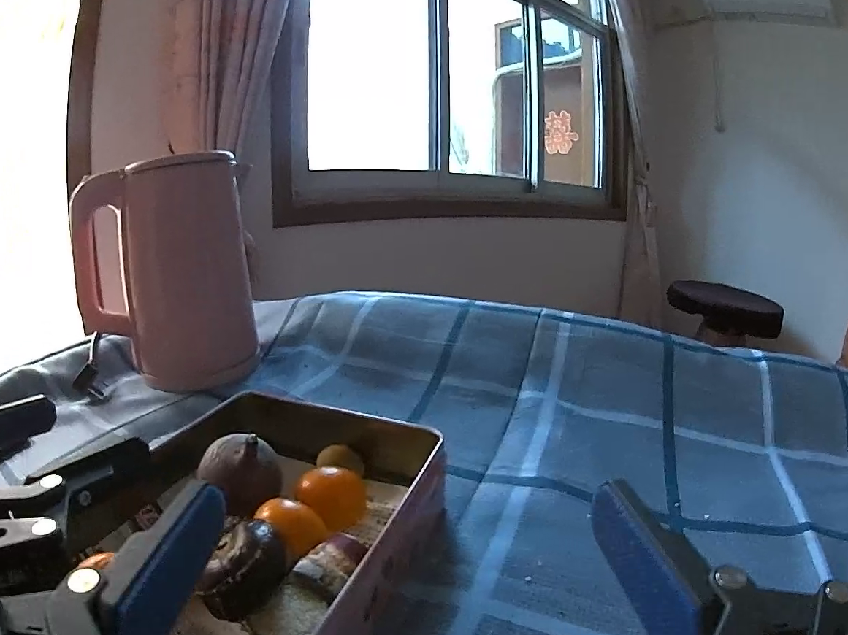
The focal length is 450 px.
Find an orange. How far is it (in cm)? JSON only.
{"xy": [330, 490], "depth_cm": 22.8}
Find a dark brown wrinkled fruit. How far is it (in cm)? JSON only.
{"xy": [241, 463], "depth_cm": 22.3}
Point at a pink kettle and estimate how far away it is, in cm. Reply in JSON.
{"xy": [188, 322], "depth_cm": 39.3}
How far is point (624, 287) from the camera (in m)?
2.266
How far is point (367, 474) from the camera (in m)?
0.284
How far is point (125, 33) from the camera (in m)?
0.713
